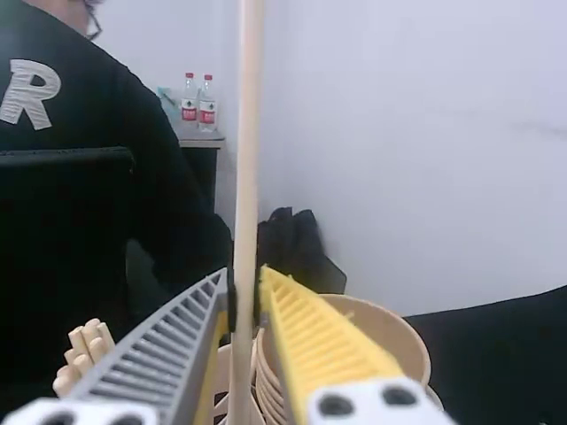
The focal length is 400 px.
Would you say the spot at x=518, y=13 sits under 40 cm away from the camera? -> No.
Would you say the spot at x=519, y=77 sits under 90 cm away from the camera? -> Yes.
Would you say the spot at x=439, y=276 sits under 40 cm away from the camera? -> No.
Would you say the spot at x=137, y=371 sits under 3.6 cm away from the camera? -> No.
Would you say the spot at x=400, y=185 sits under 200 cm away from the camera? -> Yes.
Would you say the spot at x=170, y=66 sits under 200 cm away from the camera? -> Yes.
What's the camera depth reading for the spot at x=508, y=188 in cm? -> 62.7
